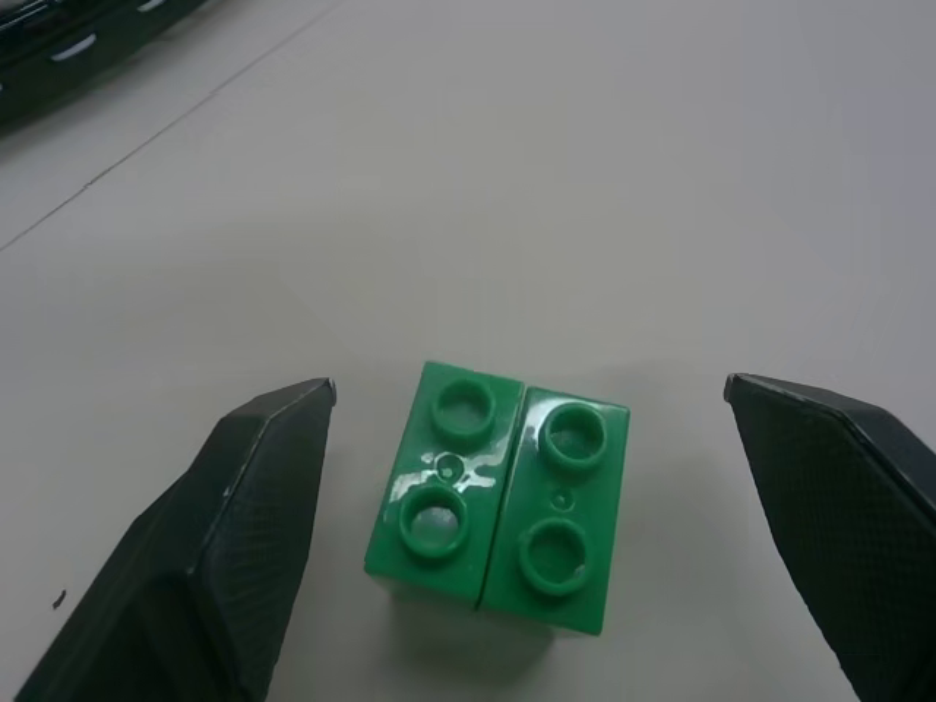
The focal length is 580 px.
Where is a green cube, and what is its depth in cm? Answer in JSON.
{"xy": [436, 518], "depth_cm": 8.6}
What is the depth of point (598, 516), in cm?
8.4
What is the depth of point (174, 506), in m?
0.06
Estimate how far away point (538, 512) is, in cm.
8.5
